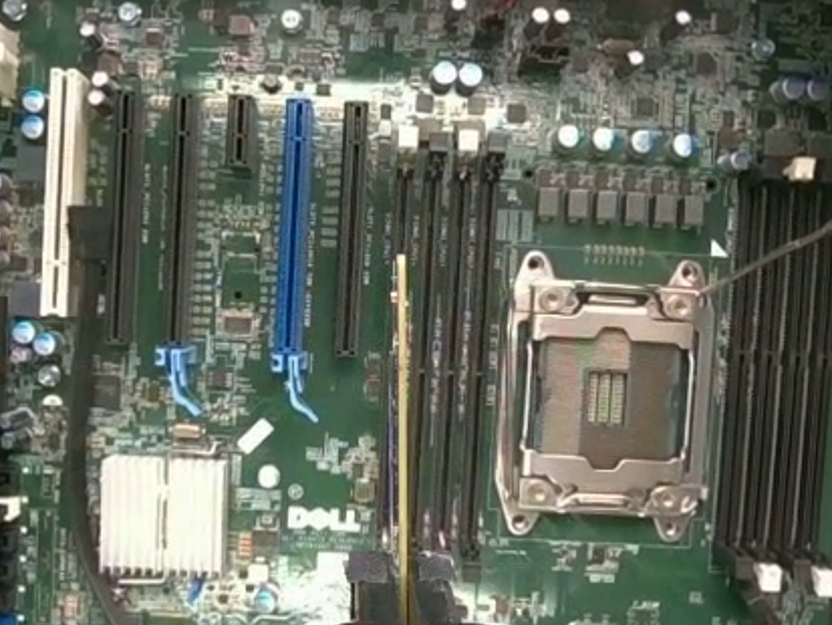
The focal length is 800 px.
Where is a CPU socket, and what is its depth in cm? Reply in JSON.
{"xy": [605, 363], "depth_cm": 28.7}
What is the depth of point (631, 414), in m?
0.288
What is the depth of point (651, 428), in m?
0.288
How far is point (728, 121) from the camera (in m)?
0.285
